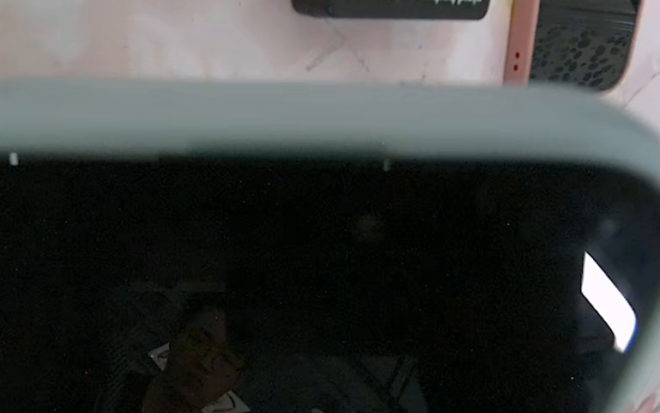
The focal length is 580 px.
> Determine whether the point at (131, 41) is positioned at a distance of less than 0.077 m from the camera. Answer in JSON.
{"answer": false}
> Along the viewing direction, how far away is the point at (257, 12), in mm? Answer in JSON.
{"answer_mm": 168}
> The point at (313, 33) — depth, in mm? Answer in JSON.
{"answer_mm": 182}
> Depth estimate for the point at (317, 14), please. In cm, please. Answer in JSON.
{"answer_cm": 16.8}
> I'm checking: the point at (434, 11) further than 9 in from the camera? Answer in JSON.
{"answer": false}
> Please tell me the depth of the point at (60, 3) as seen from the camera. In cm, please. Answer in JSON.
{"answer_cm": 13.5}
